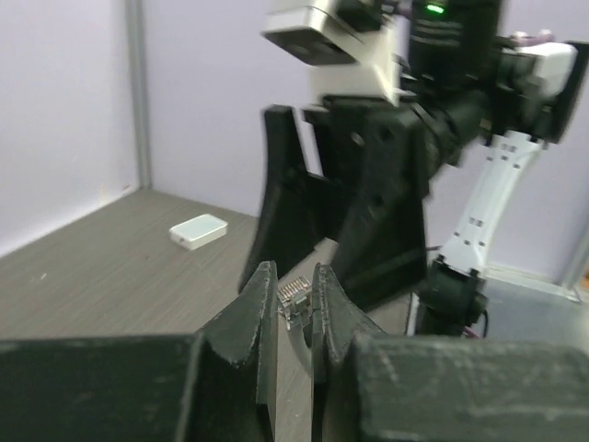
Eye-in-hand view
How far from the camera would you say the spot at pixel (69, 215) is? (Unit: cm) 85.6
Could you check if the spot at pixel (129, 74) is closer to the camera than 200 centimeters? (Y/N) Y
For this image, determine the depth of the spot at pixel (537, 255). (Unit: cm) 80.4
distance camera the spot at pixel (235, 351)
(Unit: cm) 6.8
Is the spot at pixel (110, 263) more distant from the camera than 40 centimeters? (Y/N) Y
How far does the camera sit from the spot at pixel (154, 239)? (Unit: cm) 81.3
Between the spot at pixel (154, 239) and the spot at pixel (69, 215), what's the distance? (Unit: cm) 20.9
